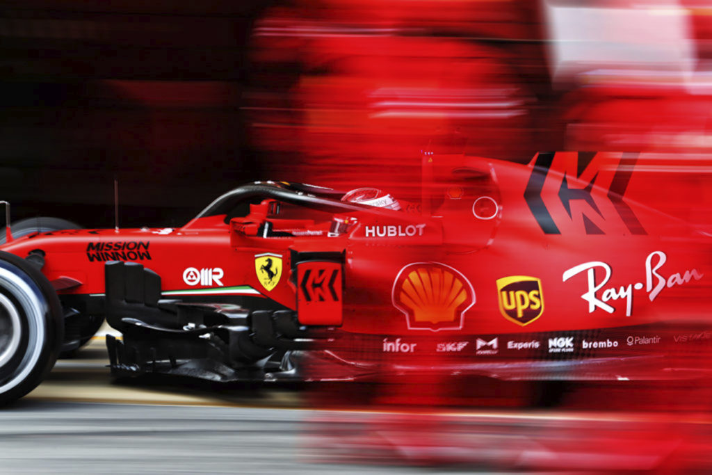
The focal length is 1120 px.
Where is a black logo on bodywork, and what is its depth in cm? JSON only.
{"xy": [581, 193], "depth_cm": 520.6}
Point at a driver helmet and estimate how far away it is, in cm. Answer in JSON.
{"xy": [372, 198], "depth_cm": 482.1}
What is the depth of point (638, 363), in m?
4.76
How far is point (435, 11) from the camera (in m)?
4.38
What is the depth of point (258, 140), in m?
4.46
